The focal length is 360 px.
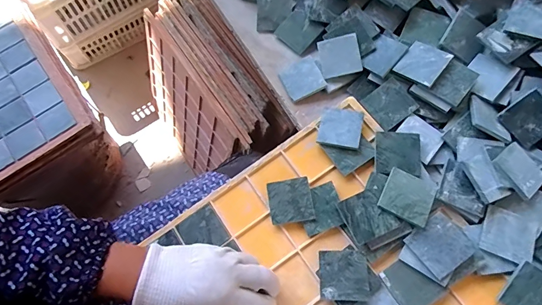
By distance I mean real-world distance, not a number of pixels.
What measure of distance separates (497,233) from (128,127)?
837 mm

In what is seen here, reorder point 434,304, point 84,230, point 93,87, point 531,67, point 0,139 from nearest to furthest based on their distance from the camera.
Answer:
point 84,230, point 434,304, point 531,67, point 0,139, point 93,87

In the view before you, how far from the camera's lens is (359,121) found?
1.437 feet

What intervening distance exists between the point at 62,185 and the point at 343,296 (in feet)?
1.773

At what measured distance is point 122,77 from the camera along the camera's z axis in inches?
38.21

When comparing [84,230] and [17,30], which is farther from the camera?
[17,30]

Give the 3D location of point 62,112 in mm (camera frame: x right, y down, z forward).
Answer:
(-325, -62, 542)

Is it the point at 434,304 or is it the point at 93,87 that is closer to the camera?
the point at 434,304

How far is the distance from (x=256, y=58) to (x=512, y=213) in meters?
0.345

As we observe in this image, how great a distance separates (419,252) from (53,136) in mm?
518

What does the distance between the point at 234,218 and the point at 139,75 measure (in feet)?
2.301

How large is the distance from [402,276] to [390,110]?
0.624 feet

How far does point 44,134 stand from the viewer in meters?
0.529

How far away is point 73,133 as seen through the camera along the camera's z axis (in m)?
0.536

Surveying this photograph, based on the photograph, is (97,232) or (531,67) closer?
(97,232)

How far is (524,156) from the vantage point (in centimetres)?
40.7

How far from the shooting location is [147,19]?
0.663 m

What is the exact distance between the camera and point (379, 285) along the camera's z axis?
1.278 ft

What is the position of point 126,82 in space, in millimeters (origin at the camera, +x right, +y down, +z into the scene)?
(-401, -193, 973)

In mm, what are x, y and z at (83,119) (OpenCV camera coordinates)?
(-290, -51, 540)

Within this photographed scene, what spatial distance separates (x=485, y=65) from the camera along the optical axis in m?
0.445

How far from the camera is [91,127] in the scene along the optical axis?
1.788 feet

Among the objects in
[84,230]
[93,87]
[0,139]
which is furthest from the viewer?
[93,87]
